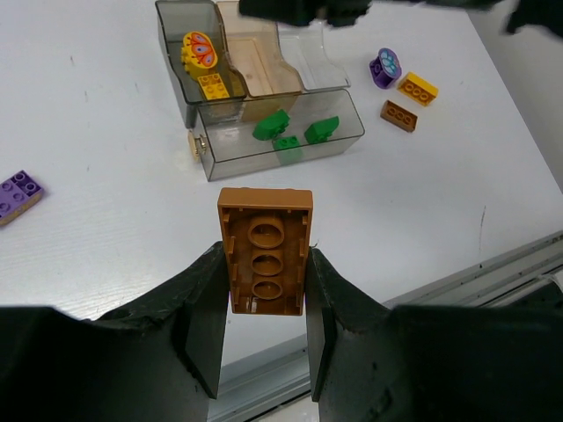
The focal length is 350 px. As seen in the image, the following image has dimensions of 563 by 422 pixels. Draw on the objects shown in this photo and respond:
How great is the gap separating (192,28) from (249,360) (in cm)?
46.3

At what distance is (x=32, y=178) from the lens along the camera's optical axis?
395 mm

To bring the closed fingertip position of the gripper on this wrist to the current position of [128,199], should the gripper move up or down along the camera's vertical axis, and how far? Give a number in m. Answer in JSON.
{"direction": "up", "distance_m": 0.035}

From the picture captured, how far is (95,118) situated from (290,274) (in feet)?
1.347

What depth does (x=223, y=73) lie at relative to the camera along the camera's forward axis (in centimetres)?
48.5

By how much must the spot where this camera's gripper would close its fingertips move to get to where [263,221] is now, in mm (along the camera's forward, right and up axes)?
(-29, 0, 14)

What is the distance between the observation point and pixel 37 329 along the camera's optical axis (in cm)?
3.6

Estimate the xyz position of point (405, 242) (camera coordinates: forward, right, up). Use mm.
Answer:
(525, 188, -43)

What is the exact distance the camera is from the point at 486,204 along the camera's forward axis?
1.977 ft

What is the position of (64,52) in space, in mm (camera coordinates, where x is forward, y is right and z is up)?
(452, -287, 214)

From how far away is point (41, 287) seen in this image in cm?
36.6

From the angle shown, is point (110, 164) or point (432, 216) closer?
point (110, 164)

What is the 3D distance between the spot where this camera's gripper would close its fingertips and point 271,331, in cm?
30.5

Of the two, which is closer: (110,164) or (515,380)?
(515,380)

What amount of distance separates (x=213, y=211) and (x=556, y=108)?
28.35 inches

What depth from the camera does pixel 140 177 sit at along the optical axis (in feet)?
1.421

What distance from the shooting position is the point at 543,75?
2.292 ft

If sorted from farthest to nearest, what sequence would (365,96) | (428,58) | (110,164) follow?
(428,58), (365,96), (110,164)

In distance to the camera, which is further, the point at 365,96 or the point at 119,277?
the point at 365,96

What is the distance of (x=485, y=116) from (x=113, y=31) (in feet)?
2.203

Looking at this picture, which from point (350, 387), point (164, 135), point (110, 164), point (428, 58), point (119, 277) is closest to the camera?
point (350, 387)

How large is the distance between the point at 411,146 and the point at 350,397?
1.926 ft

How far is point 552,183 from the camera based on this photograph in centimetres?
67.6

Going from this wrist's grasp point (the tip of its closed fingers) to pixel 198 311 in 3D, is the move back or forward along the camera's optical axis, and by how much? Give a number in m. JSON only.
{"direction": "back", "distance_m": 0.062}

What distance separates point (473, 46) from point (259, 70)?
0.509 metres

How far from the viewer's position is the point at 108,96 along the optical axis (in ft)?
1.485

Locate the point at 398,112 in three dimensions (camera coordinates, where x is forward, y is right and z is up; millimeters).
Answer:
(588, 201, 173)
